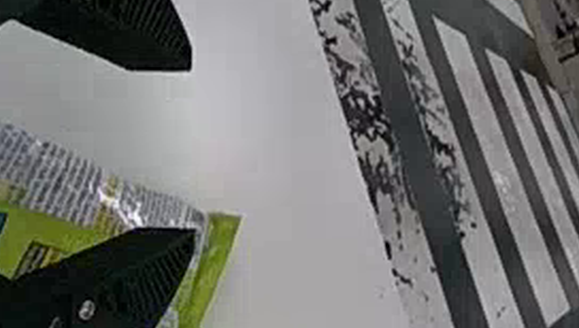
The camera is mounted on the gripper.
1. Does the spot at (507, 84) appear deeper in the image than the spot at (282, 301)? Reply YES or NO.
YES
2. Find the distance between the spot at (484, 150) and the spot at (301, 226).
Approximately 281.5 centimetres
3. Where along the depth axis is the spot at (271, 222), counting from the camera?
Approximately 46.9 centimetres
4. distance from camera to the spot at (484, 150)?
Approximately 298.4 centimetres
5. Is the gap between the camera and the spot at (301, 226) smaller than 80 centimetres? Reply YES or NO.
YES
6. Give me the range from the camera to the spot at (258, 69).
Approximately 54.4 centimetres
